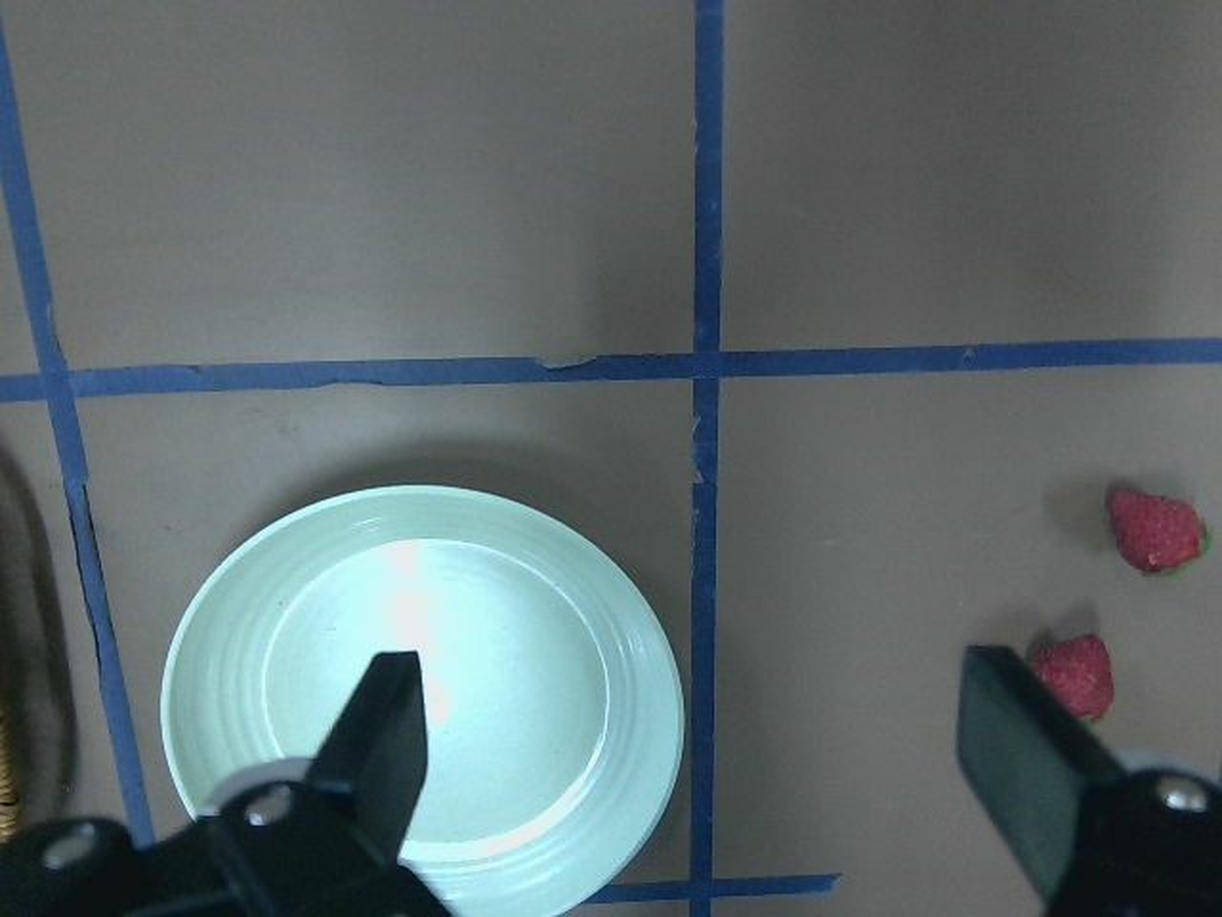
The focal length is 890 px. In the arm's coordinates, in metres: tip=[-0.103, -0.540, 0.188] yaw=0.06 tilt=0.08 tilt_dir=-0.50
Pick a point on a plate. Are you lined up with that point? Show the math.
Plate: at (554, 696)
Spot straight below the gripper: (633, 437)
Error right in the picture ≈ -0.034 m
Error up in the picture ≈ -0.105 m
Picture right, in the arm's axes = (cos(yaw), sin(yaw)) = (cos(0.06), sin(0.06)) = (0.998, 0.060)
Picture up, in the arm's axes = (-sin(yaw), cos(yaw)) = (-0.060, 0.998)
Move = error right · picture right + error up · picture up = -0.034 · (0.998, 0.060) + (-0.105) · (-0.060, 0.998) = (-0.028, -0.107) m
Target = tip + move = (-0.103, -0.540) + (-0.028, -0.107) = (-0.131, -0.647) m
Length of the move = √((-0.028)² + (-0.107)²) = 0.111 m
Lined up (within 0.02 m)? 0.111 ≥ 0.02, so no
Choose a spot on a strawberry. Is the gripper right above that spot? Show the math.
Strawberry: at (1159, 533)
Spot straight below the gripper: (633, 437)
Error right in the picture ≈ 0.197 m
Error up in the picture ≈ -0.040 m
Picture right, in the arm's axes = (cos(yaw), sin(yaw)) = (cos(0.06), sin(0.06)) = (0.998, 0.060)
Picture up, in the arm's axes = (-sin(yaw), cos(yaw)) = (-0.060, 0.998)
Move = error right · picture right + error up · picture up = 0.197 · (0.998, 0.060) + (-0.040) · (-0.060, 0.998) = (0.199, -0.028) m
Target = tip + move = (-0.103, -0.540) + (0.199, -0.028) = (0.096, -0.568) m
Length of the move = √(0.199² + (-0.028)²) = 0.201 m
Lined up (within 0.02 m)? 0.201 ≥ 0.02, so no
